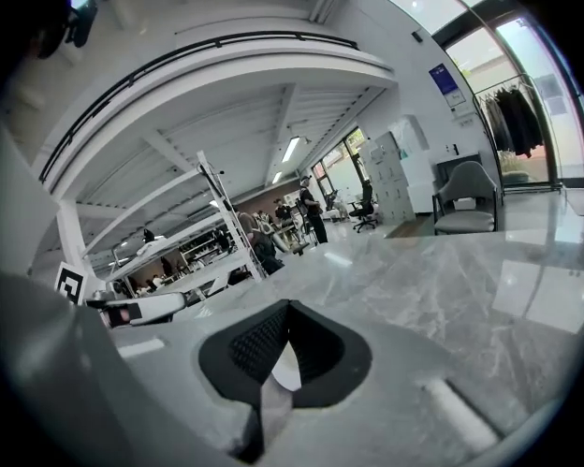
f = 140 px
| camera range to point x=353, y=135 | 326 centimeters |
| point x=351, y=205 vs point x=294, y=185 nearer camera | point x=351, y=205 |
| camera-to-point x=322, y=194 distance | 487 centimeters |
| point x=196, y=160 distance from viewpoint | 226 centimeters |
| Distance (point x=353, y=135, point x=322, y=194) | 216 centimeters |
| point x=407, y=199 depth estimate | 222 centimeters |
